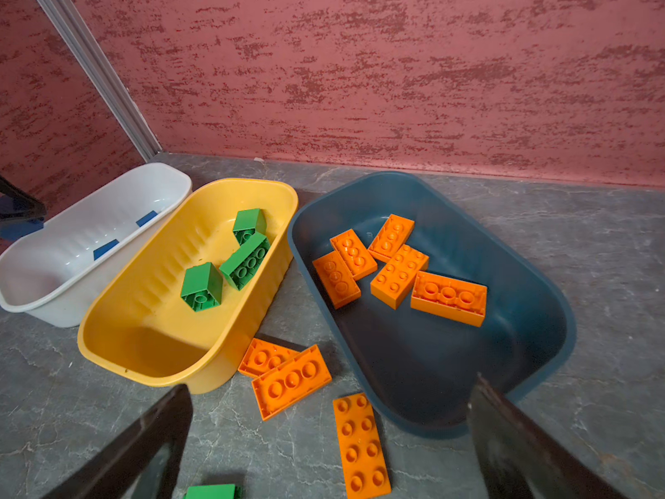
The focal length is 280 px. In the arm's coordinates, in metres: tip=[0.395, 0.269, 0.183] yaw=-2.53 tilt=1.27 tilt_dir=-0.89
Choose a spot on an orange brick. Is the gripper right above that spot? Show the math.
Orange brick: pixel (359, 445)
Going straight down, the gripper lands at: (367, 479)
Gap right in the picture: about -0.004 m
Gap up in the picture: about 0.021 m
Picture right, in the arm's axes = (cos(yaw), sin(yaw)) = (cos(-2.53), sin(-2.53)) = (-0.819, -0.574)
Picture up, in the arm's axes = (-sin(yaw), cos(yaw)) = (0.574, -0.819)
Move = gap right * picture right + gap up * picture up = -0.004 * (-0.819, -0.574) + 0.021 * (0.574, -0.819) = (0.015, -0.015) m
Goal = tip + move = (0.395, 0.269) + (0.015, -0.015) = (0.410, 0.254) m
Distance to move = sqrt(0.015^2 + (-0.015)^2) = 0.021 m
Lined up (within 0.02 m)? 0.021 >= 0.02, so no
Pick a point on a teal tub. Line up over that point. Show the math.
Teal tub: pixel (539, 344)
Going straight down, the gripper lands at: (367, 479)
Gap right in the picture: about 0.147 m
Gap up in the picture: about 0.073 m
Picture right, in the arm's axes = (cos(yaw), sin(yaw)) = (cos(-2.53), sin(-2.53)) = (-0.819, -0.574)
Picture up, in the arm's axes = (-sin(yaw), cos(yaw)) = (0.574, -0.819)
Move = gap right * picture right + gap up * picture up = 0.147 * (-0.819, -0.574) + 0.073 * (0.574, -0.819) = (-0.078, -0.144) m
Goal = tip + move = (0.395, 0.269) + (-0.078, -0.144) = (0.317, 0.125) m
Distance to move = sqrt((-0.078)^2 + (-0.144)^2) = 0.164 m
Lined up before moving (within 0.02 m)? 0.164 >= 0.02, so no
